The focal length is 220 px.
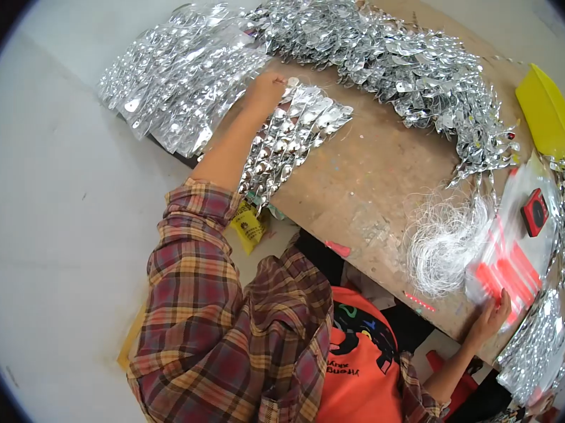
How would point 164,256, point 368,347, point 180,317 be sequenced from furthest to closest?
point 368,347
point 164,256
point 180,317

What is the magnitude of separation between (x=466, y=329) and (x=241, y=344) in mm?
476

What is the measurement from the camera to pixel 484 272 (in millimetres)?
291

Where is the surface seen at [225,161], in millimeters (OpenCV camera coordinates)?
(-85, -75, 309)

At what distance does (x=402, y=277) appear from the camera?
0.347 metres

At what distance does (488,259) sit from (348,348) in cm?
36.3

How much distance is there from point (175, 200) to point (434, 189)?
46.6 centimetres

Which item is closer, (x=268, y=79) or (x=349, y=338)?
(x=349, y=338)

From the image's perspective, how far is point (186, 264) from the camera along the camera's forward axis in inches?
8.03

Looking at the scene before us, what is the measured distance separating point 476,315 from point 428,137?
425mm

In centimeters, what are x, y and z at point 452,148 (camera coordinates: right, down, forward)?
(39.0, -15.0, 37.2)

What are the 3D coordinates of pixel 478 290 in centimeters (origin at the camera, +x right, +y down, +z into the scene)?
(41.3, 16.8, 29.4)

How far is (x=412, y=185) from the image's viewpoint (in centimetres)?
37.9

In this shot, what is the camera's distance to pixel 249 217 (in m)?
1.021

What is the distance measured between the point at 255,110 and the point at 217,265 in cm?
23.2

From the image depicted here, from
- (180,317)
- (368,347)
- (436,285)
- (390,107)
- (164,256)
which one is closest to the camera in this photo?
(180,317)

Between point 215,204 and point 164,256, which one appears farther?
point 215,204

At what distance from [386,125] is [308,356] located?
461 millimetres

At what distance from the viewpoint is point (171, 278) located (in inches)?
7.59

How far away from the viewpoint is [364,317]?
1.189 ft

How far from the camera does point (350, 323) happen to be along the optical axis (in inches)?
12.58

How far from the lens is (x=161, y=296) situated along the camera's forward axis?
0.583ft

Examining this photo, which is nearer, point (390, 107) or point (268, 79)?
point (268, 79)
